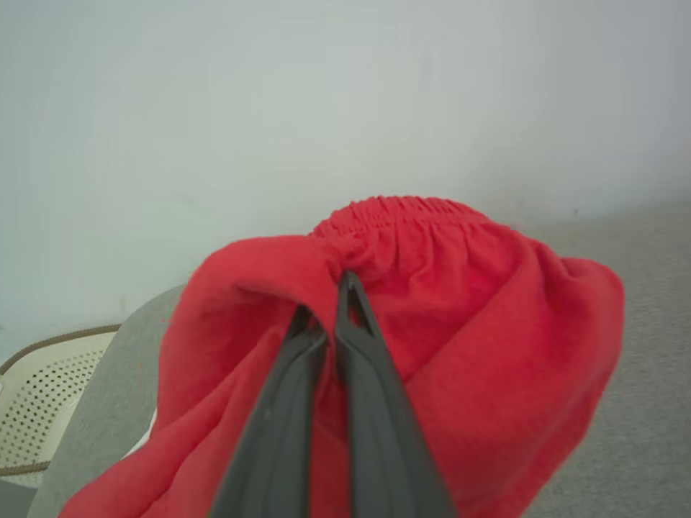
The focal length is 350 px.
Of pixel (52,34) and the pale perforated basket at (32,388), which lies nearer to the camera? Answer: pixel (52,34)
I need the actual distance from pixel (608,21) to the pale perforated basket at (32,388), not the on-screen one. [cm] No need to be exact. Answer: 92cm
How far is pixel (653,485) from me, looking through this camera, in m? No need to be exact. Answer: 0.17m
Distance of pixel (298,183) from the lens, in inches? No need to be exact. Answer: 17in
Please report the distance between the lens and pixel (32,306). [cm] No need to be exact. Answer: 47cm
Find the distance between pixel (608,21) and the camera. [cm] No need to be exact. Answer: 36cm
